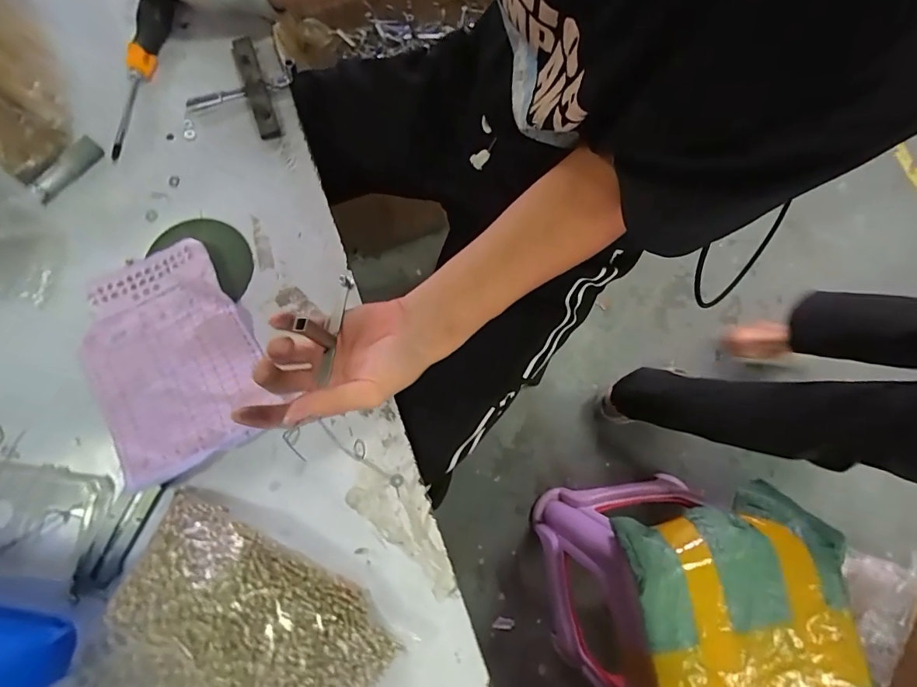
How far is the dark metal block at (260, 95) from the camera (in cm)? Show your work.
Opposite edges: (238, 38), (273, 138)
Actual size: about 11.5 cm
Size in the image = sqrt((273 - 238)^2 + (138 - 38)^2) = 106 px
Focal length: about 450 px
Distance = focal length * actual size / size in the image = 450 * 11.5 / 106 = 48.8 cm
